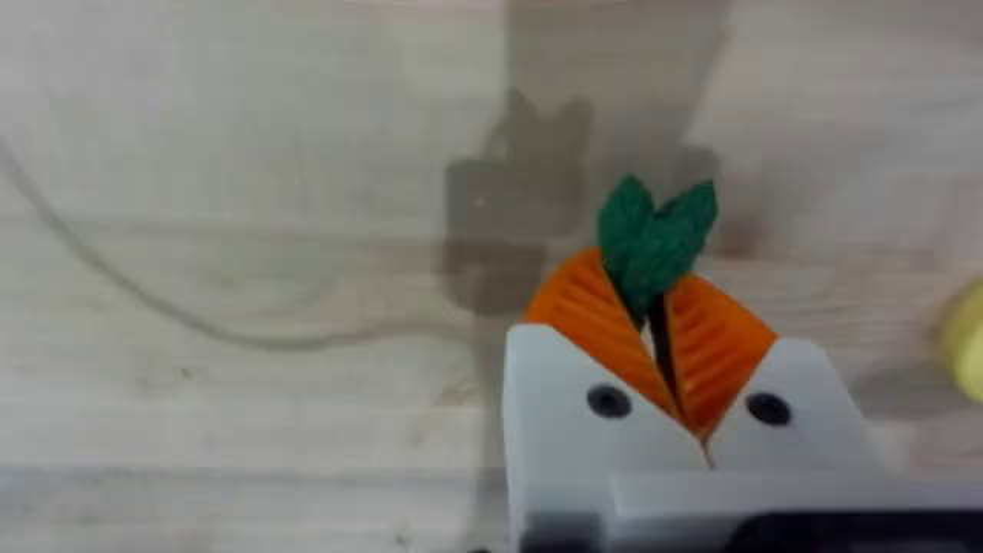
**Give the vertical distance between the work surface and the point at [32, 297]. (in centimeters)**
Its height is 0.0 cm.

